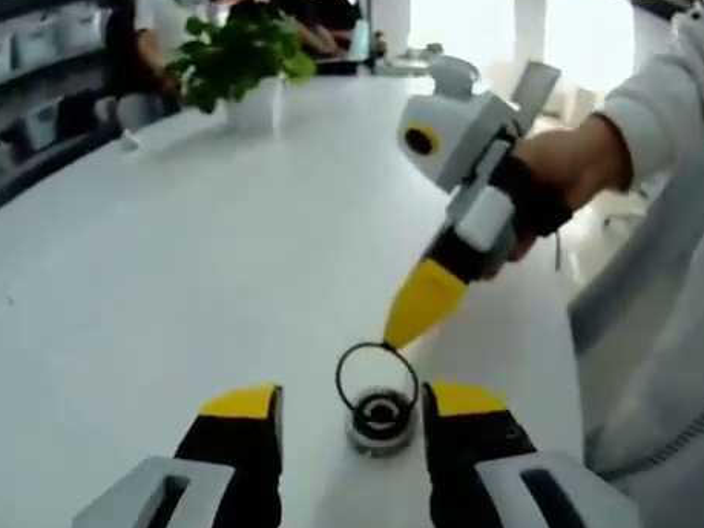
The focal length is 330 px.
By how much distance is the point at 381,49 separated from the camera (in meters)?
3.676

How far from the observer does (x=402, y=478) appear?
0.505ft

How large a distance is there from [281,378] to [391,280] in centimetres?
13.1

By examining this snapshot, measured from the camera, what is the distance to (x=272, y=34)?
560 millimetres

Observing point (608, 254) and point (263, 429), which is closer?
point (263, 429)

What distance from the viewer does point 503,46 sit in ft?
12.313

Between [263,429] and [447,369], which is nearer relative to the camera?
[263,429]

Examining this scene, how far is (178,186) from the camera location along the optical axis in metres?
0.471

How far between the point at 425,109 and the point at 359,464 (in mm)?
222

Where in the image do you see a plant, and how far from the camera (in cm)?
(240, 59), 56.0 cm

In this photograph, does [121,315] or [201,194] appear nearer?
[121,315]

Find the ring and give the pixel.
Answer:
(376,372)

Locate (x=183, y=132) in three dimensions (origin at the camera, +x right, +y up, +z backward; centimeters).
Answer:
(-47.9, 36.2, -77.7)

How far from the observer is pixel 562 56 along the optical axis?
3.421m

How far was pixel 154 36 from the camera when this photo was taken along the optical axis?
0.972 m

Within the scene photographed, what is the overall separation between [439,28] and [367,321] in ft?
17.394

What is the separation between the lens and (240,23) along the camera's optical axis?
1.767 feet

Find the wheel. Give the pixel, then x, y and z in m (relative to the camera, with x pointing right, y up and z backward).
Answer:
(381,421), at (0.016, -0.088, -0.166)

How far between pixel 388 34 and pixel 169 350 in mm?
5415

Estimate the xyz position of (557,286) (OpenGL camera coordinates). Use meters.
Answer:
(0.197, -0.026, -0.269)
